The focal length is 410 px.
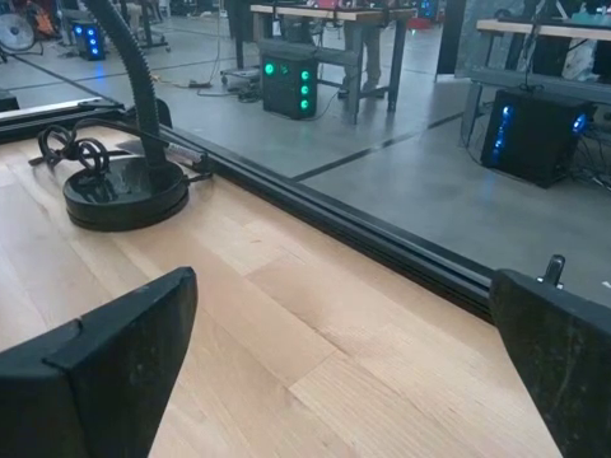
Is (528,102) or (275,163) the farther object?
(275,163)

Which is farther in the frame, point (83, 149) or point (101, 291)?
point (83, 149)

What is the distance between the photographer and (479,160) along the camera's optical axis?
268.4 centimetres

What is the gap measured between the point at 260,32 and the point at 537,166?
2.683 metres

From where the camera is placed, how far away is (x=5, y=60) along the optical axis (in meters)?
4.378

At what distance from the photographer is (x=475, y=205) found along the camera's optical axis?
2.176m

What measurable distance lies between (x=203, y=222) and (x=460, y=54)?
338.1 centimetres

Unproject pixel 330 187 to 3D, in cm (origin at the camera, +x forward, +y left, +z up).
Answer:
(234.3, -13.9, 23.4)

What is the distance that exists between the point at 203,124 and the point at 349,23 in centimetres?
138.1

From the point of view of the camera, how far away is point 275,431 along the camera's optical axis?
0.233 metres

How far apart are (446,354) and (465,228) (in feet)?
5.953

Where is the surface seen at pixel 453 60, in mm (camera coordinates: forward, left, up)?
(3888, -1394, 1589)

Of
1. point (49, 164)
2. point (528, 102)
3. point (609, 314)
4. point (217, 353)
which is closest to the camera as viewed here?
point (609, 314)

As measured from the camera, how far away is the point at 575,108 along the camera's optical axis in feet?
6.892

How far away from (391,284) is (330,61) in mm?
3212

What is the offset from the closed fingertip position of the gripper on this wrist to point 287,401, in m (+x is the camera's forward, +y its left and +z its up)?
(0.141, 0.021, -0.086)

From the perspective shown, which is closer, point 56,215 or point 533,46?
point 56,215

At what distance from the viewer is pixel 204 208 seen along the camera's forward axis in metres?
0.463

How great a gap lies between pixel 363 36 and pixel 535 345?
3507 mm

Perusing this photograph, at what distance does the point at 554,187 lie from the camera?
2.378 meters

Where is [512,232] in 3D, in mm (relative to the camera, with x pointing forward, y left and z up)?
(1945, -972, -15)

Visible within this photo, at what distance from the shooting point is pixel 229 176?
1.710ft

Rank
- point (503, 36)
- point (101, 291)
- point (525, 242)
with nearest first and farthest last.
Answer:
1. point (101, 291)
2. point (525, 242)
3. point (503, 36)

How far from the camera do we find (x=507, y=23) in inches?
93.22

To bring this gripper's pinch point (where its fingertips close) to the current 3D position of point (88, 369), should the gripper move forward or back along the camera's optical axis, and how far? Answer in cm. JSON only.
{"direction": "back", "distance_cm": 4.1}

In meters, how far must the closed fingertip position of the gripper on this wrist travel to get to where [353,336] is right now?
0.199

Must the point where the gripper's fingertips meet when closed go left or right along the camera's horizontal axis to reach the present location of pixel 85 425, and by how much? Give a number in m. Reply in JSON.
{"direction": "left", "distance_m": 0.045}
